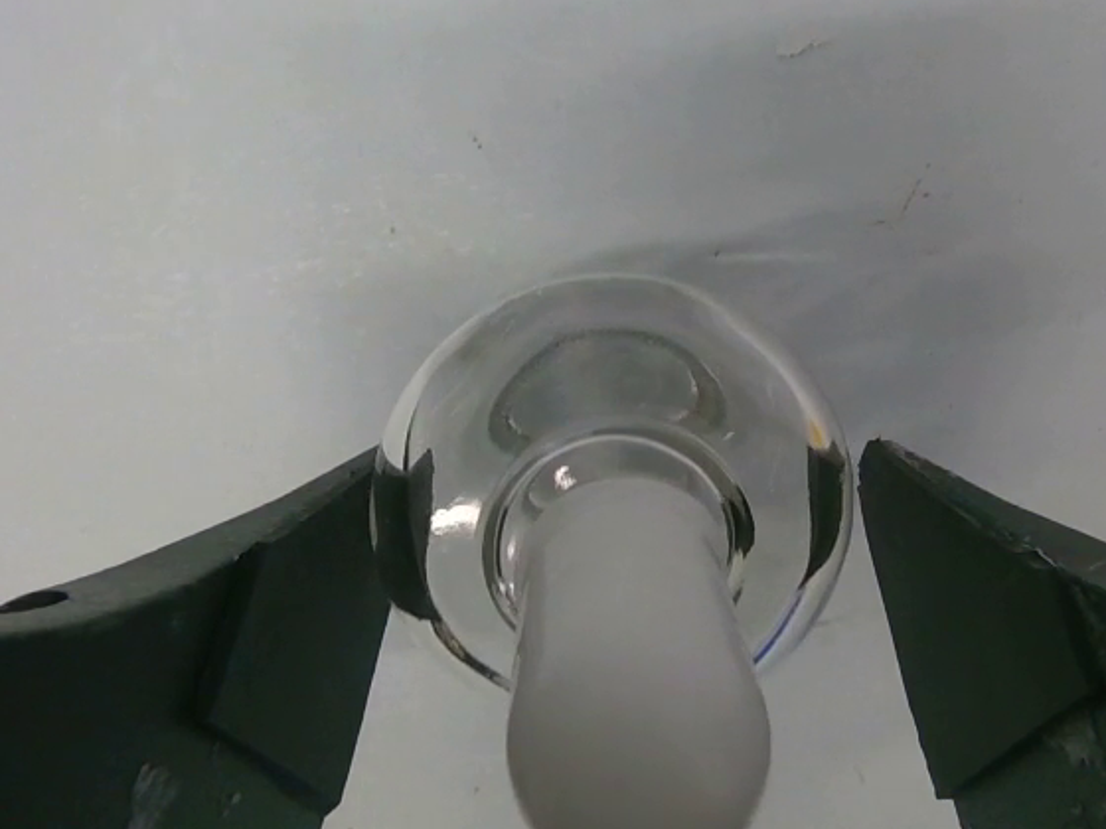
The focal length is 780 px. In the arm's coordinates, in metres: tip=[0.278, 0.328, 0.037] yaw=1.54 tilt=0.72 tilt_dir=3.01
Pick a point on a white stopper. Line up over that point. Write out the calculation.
White stopper: pixel (638, 717)
Where the gripper would land: (634, 456)
Error right in the picture ≈ -0.006 m
Error up in the picture ≈ -0.004 m
Picture right, in the arm's axes = (cos(yaw), sin(yaw)) = (cos(1.54), sin(1.54)) = (0.031, 1.000)
Picture up, in the arm's axes = (-sin(yaw), cos(yaw)) = (-1.000, 0.031)
Move = error right × picture right + error up × picture up = -0.006 × (0.031, 1.000) + (-0.004) × (-1.000, 0.031) = (0.004, -0.006) m
Goal = tip + move = (0.278, 0.328) + (0.004, -0.006) = (0.282, 0.322) m
Distance to move = √(0.004² + (-0.006)²) = 0.007 m
Lined up before the move (within 0.02 m)? 0.007 < 0.02, so yes
